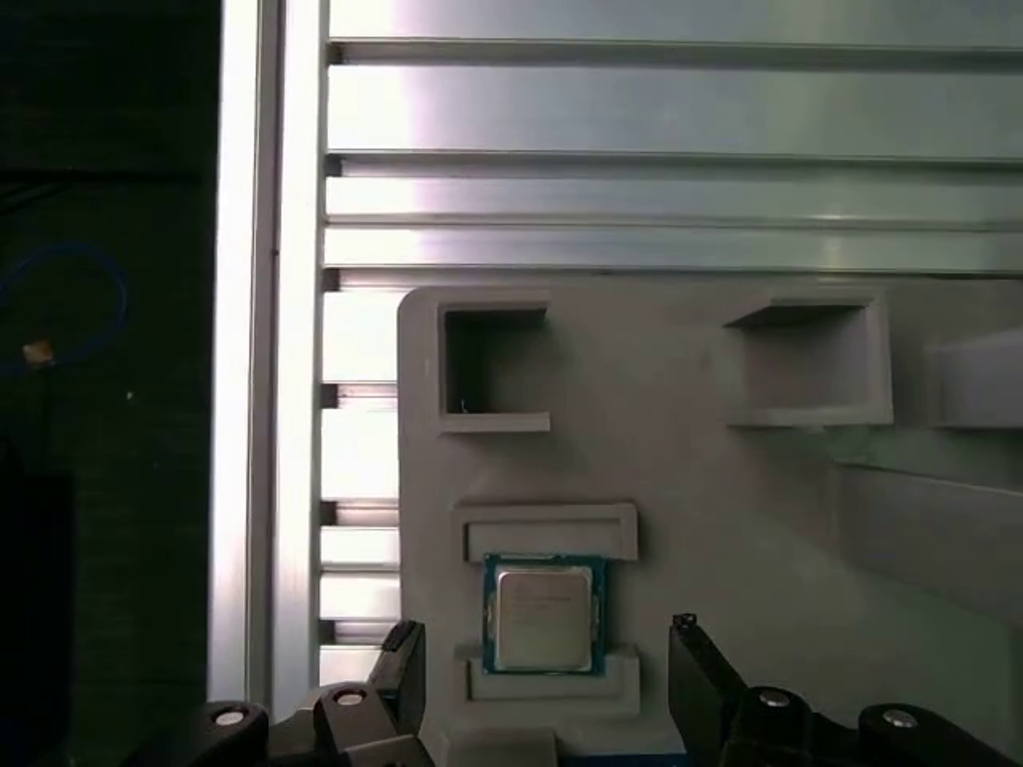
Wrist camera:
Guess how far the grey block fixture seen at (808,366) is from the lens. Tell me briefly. Roughly 206 millimetres.
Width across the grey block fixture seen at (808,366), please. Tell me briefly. Around 49 millimetres across.
